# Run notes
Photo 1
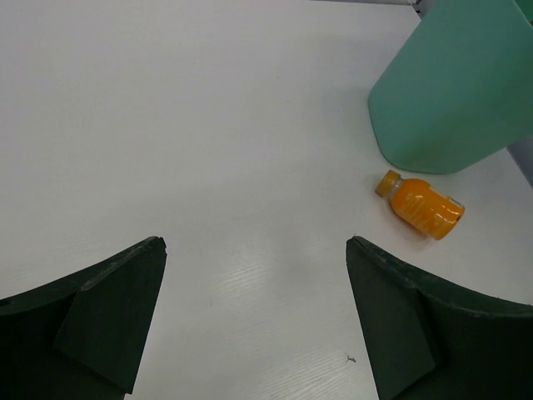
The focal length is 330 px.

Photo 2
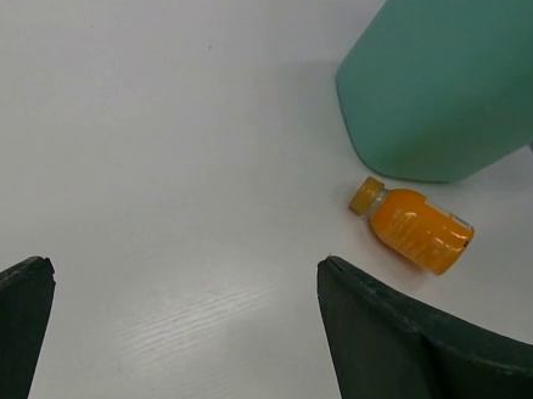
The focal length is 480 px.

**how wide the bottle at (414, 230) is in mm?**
approximately 62 mm

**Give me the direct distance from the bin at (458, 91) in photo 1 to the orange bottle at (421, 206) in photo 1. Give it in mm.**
approximately 154 mm

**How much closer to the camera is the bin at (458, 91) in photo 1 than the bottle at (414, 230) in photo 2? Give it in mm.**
70 mm

